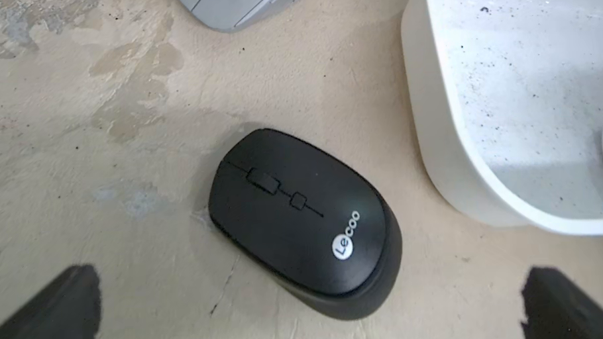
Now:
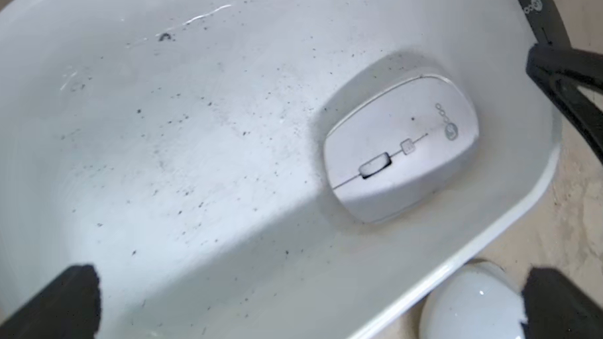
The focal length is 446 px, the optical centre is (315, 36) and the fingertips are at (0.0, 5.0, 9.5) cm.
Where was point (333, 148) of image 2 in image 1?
out of view
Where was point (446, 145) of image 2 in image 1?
out of view
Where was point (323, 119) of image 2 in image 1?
[597, 114]
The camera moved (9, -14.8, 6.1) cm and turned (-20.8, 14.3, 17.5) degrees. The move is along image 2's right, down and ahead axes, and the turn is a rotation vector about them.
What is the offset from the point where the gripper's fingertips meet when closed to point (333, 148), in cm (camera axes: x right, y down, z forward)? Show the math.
Match in image 1: out of view, so can't triangulate
Depth ≈ 23.3 cm
Right of the camera ≈ 0.9 cm
Down from the camera ≈ 5.5 cm
Offset = (right, down, depth) - fingertips = (0.9, 5.5, 23.3) - (0.0, 5.0, 9.5) = (0.9, 0.5, 13.8) cm
Between the fingers? no
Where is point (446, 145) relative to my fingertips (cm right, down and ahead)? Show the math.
Match in image 1: out of view, so can't triangulate
Depth ≈ 23.1 cm
Right of the camera ≈ 6.8 cm
Down from the camera ≈ 5.3 cm
Offset = (right, down, depth) - fingertips = (6.8, 5.3, 23.1) - (0.0, 5.0, 9.5) = (6.8, 0.3, 13.6) cm
Between the fingers? no
